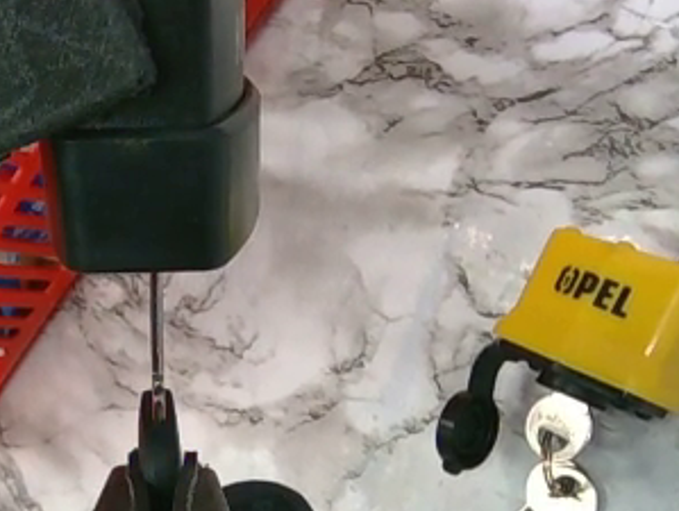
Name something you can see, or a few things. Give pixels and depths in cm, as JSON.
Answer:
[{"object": "yellow padlock", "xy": [612, 314], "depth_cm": 23.1}]

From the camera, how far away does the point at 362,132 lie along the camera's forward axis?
329mm

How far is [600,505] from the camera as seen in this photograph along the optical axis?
0.251 metres

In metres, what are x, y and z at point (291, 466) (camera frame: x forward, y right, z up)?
(0.320, -0.017, -0.077)

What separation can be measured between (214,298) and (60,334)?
0.110m

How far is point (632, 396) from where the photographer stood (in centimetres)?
22.5

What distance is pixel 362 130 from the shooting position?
12.97 inches

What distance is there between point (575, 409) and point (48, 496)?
27.4cm

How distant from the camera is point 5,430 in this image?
1.456 ft

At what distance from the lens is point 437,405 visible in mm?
289

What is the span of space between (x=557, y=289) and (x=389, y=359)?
0.076 m

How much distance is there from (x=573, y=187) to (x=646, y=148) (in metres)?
0.022

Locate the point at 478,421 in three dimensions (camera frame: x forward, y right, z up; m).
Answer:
(0.261, 0.039, -0.048)

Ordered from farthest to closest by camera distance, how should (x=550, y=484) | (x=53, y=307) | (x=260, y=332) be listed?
(x=53, y=307) → (x=260, y=332) → (x=550, y=484)

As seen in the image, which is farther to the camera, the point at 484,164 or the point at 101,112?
the point at 484,164

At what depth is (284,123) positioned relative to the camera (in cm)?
35.4

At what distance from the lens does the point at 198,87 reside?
9.8 cm

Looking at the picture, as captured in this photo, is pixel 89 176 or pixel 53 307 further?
pixel 53 307
